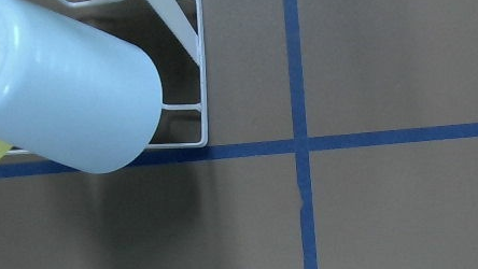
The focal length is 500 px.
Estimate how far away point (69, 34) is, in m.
0.216
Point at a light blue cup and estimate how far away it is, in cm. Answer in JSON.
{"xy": [54, 84], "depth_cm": 20.7}
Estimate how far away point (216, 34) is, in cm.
35.4
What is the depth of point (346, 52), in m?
0.353
